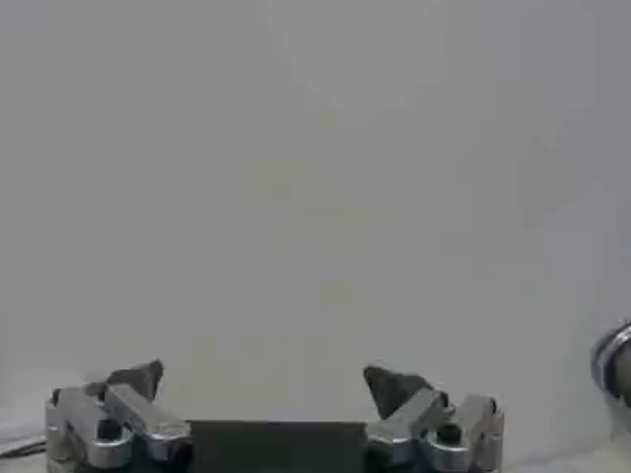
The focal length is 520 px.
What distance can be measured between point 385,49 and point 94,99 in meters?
0.349

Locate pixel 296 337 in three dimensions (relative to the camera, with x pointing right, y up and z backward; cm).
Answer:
(-2.5, -12.5, -63.9)

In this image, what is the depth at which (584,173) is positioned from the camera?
0.622m

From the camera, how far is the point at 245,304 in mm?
632

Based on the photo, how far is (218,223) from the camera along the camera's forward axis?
620 mm

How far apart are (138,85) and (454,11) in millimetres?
369

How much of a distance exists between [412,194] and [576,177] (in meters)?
0.178

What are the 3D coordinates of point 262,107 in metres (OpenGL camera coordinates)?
(-0.064, 0.152, -0.607)

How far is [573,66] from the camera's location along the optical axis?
60.6 centimetres

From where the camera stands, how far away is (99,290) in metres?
0.622

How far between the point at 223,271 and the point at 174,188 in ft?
0.386

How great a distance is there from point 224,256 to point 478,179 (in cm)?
30.8

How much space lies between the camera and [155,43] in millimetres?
595

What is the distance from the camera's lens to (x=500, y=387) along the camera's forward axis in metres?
0.655

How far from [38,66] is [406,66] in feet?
1.441

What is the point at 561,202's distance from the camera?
0.627 m

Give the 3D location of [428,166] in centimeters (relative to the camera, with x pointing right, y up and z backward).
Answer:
(12.7, 8.0, -62.1)

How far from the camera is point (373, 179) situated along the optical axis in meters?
0.621
